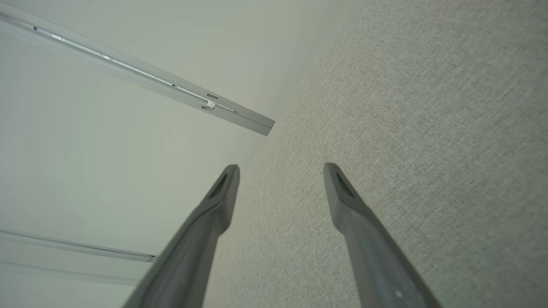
> What's the distance from my viewpoint to the thinner strip seen at x=77, y=247? In cm, please. Reply in plain English.
From the lens, the thinner strip seen at x=77, y=247 is about 103.0 centimetres away.
> distance camera the surface at x=495, y=161
In cm, please. Reply in plain English.
Along the camera's viewing axis, the surface at x=495, y=161 is 11.1 centimetres out.
> Range to the surface at x=206, y=208? In cm, please. Reply in plain English.
The depth of the surface at x=206, y=208 is 7.9 centimetres.
> i need the depth for the surface at x=436, y=288
In cm, please. Reply in plain English.
The surface at x=436, y=288 appears at a camera distance of 11.7 centimetres.
> Find the distance between the surface at x=427, y=271 and the camera. In cm, please. Reply in plain English.
The depth of the surface at x=427, y=271 is 12.3 centimetres.
